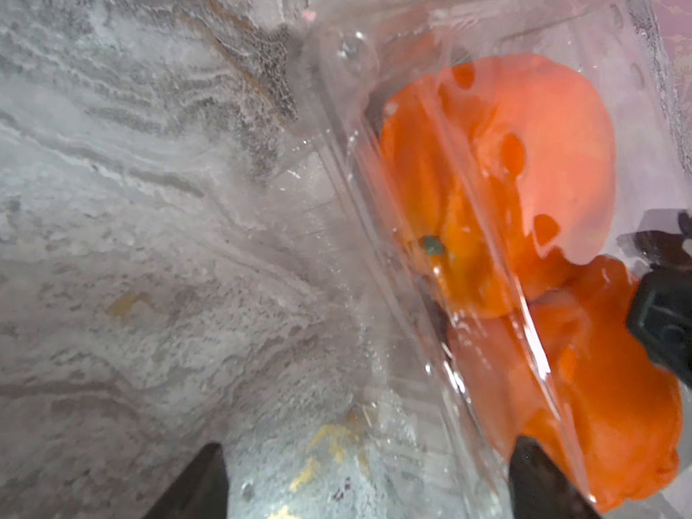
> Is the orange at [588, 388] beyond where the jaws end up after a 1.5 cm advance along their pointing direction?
yes
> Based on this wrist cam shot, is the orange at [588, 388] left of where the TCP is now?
no
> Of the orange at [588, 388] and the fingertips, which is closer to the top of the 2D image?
the orange at [588, 388]
